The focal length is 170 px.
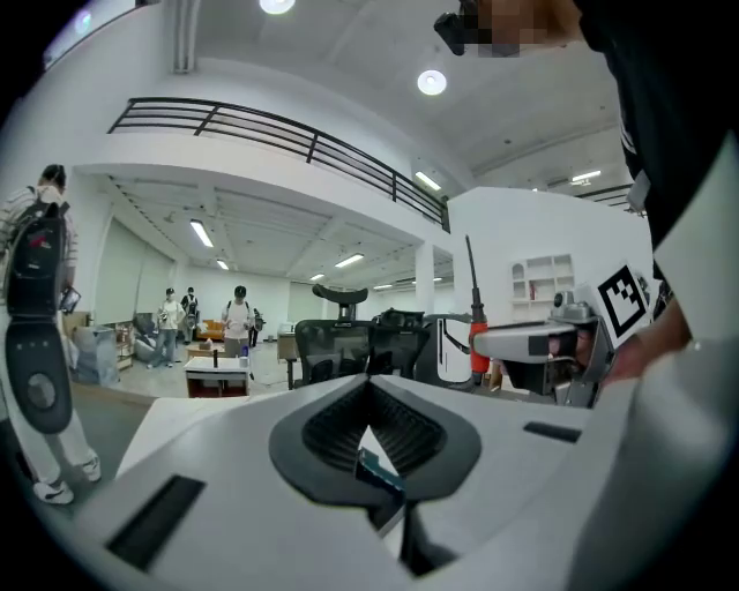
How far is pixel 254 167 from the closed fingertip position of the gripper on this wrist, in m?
2.319

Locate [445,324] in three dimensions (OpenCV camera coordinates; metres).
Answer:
(0.996, 0.401, 2.091)

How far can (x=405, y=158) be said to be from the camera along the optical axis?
339.9cm

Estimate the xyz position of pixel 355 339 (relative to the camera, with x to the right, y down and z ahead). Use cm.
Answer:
(-7.8, 31.1, 114.1)

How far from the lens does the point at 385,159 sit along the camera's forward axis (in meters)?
2.987

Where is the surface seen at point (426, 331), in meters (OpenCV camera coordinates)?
(0.489, 0.315, 1.365)

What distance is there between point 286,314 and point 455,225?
5.650m

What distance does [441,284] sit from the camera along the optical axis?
5.677 metres

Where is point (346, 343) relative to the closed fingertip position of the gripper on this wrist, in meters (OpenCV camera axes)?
(-0.137, 0.274, 1.000)

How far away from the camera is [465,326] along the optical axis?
2029mm

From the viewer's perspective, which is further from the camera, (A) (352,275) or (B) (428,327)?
(A) (352,275)

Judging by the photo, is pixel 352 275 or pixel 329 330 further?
pixel 352 275

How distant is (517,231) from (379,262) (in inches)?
132.00

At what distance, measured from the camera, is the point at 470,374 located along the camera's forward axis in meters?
1.968

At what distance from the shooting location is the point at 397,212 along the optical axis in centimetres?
260.4

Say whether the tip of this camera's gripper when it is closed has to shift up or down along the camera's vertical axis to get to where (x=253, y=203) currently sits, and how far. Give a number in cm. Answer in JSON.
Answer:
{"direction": "up", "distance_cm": 140.6}

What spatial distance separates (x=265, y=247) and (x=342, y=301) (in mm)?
3738

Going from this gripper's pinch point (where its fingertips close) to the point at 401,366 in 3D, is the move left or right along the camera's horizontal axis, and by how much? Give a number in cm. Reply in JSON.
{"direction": "right", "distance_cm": 28.2}

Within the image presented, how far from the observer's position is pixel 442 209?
12.424ft

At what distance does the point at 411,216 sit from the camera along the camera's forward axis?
2.782 m

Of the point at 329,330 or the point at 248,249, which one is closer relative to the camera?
the point at 329,330

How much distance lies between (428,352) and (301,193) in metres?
2.518

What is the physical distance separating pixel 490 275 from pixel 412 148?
3383 millimetres

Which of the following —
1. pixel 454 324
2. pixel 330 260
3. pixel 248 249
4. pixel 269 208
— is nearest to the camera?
pixel 454 324

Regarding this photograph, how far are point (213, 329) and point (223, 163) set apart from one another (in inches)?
206.62

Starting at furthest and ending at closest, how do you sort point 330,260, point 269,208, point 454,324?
point 330,260, point 269,208, point 454,324

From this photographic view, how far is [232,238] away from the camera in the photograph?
3.182 m
